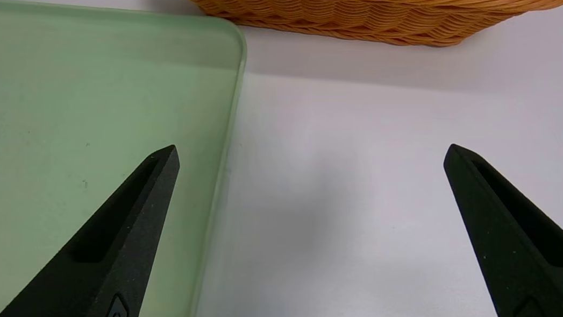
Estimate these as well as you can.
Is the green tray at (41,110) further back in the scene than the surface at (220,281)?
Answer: yes
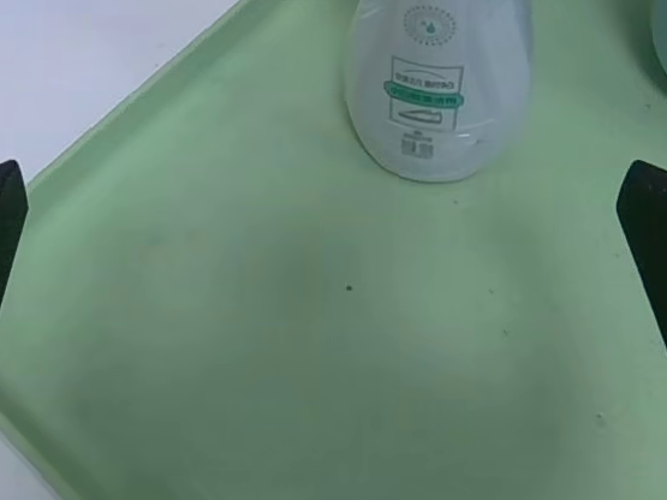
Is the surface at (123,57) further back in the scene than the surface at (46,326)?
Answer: yes
